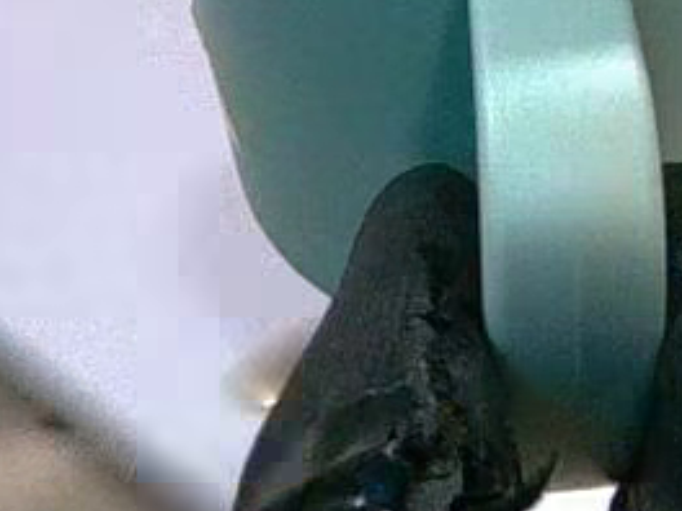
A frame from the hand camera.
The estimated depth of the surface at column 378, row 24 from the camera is 3.6 inches.
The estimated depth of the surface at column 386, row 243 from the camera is 2.9 inches.
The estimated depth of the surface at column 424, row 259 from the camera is 2.8 inches.
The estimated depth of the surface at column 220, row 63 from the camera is 4.5 inches.
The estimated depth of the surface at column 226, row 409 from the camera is 9.8 inches.
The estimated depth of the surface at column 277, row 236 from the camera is 5.4 inches.
